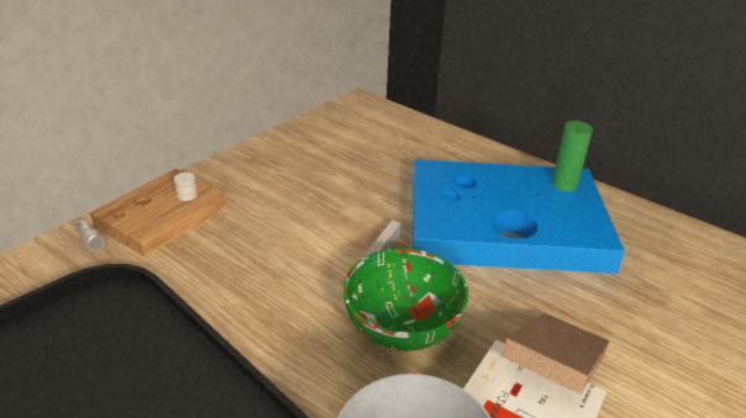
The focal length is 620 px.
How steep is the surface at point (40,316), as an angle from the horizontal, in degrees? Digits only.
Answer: 0
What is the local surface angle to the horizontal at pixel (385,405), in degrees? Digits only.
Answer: 89
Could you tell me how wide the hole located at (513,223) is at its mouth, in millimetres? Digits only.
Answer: 47
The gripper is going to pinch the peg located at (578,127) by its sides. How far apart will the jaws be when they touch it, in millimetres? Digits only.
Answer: 27
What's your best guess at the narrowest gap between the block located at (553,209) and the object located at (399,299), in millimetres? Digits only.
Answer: 37
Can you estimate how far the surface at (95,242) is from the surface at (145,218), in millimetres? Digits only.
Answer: 48
